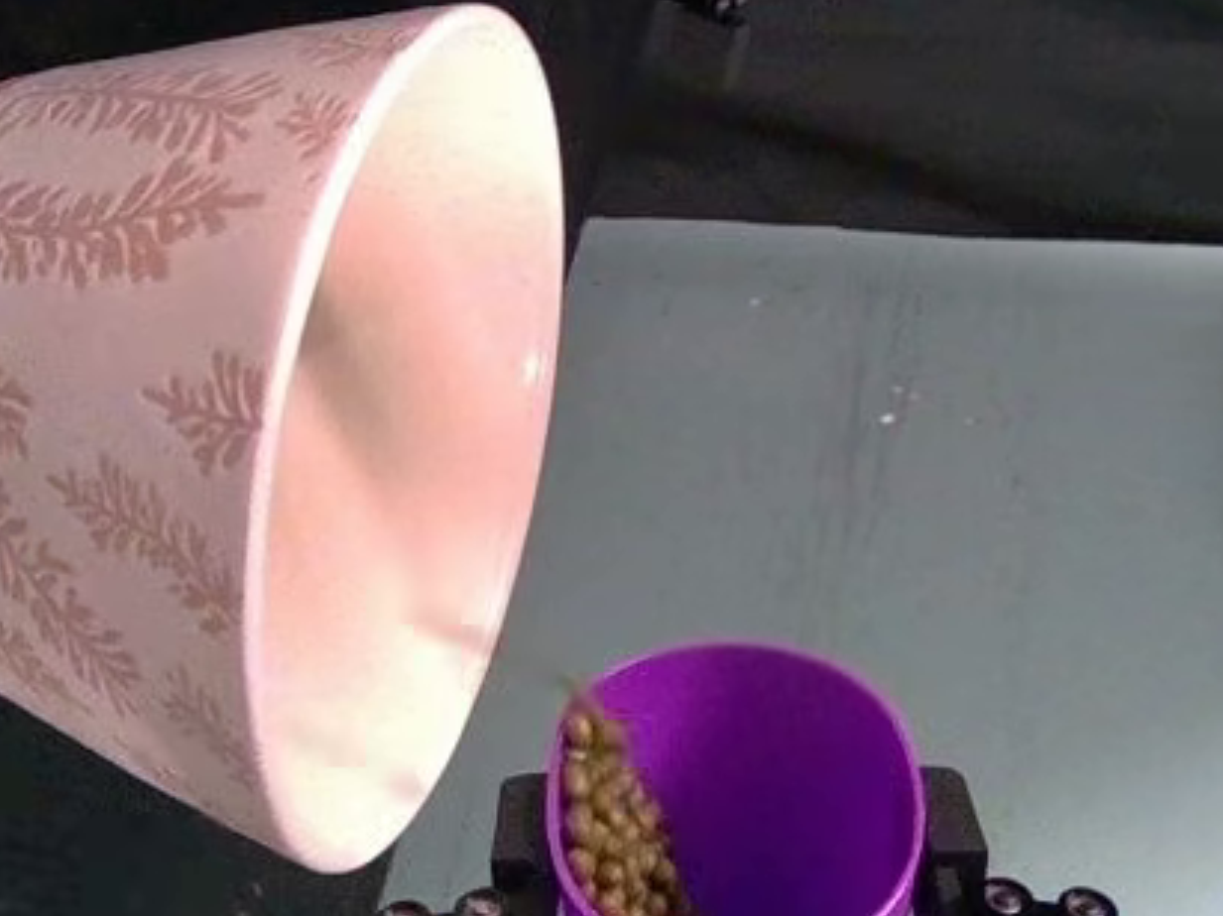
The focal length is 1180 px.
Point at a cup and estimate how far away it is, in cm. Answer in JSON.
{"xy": [185, 328], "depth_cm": 13.1}
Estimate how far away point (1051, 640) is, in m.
0.776
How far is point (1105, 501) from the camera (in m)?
0.825
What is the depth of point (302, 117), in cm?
13.9
